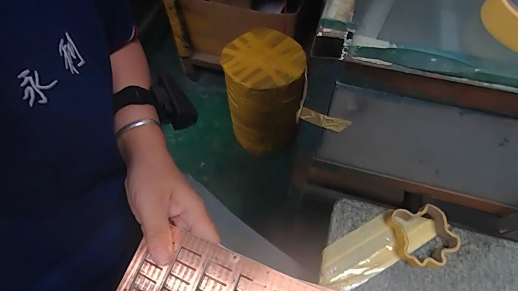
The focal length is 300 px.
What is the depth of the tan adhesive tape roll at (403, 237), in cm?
37.5
